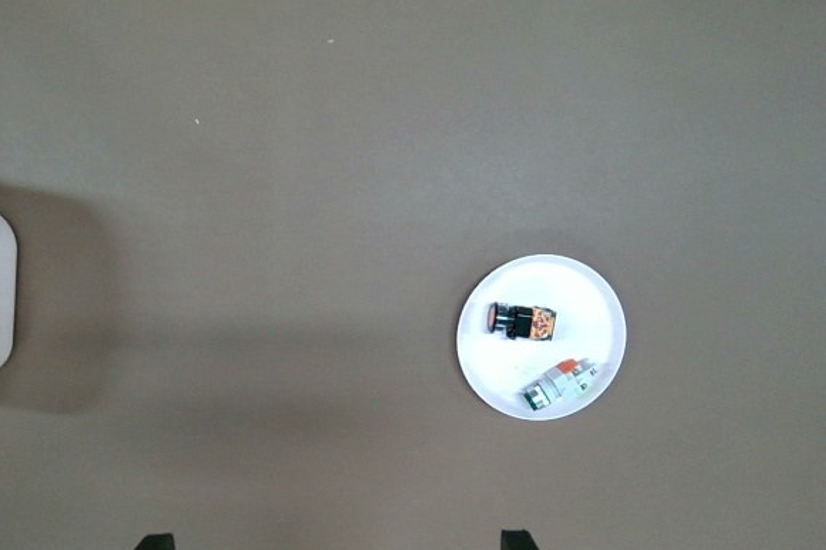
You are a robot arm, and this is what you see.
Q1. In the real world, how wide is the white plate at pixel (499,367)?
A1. 18.5 cm

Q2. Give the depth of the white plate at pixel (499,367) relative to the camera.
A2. 62.3 cm

